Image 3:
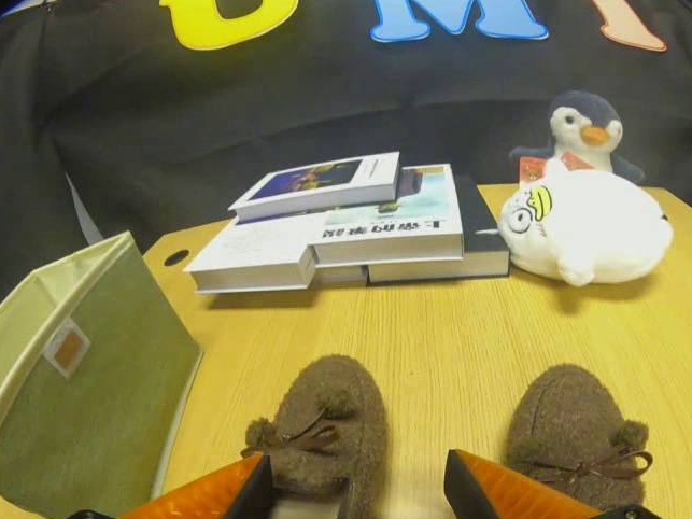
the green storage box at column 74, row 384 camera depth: 7.0 in
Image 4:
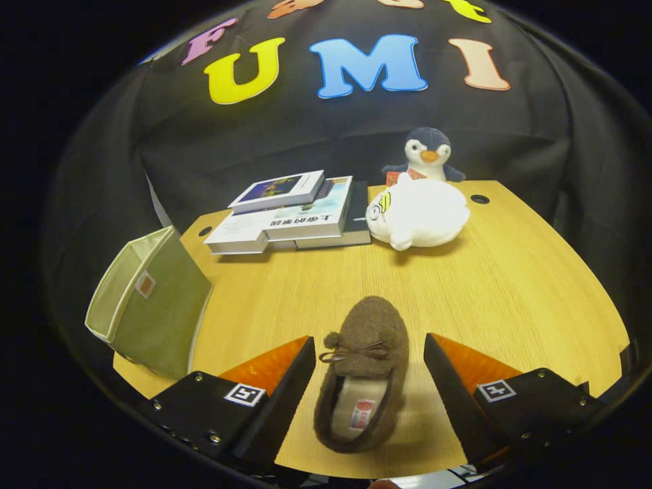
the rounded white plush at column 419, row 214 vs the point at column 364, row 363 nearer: the point at column 364, row 363
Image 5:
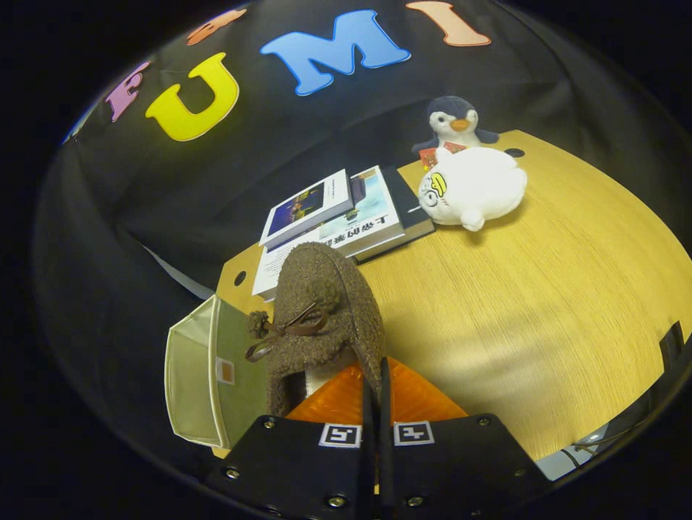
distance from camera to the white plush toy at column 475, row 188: 12.1 in
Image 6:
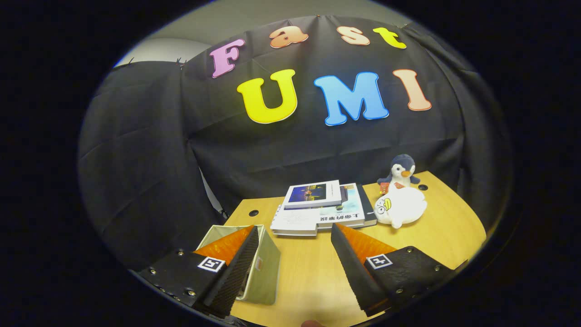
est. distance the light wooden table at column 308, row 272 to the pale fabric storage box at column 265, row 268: 5.3 in
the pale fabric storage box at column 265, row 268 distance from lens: 11.6 in
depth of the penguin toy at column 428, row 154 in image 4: 15.1 in
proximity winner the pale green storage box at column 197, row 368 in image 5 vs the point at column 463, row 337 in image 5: the point at column 463, row 337 in image 5
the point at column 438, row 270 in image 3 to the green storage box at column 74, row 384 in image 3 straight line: 14.2 in
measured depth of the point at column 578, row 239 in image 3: 11.3 in
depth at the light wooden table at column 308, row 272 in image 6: 13.1 in
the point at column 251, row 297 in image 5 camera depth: 22.6 in
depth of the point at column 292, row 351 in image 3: 12.9 in
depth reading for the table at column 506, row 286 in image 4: 10.3 in
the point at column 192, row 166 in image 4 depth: 29.9 in
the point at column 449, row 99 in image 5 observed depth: 12.0 in
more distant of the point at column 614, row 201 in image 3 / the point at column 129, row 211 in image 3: the point at column 129, row 211 in image 3
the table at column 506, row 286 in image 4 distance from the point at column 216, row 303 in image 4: 20.8 in
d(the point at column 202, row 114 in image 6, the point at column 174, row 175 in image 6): 18.8 in
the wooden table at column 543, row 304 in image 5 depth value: 9.0 in
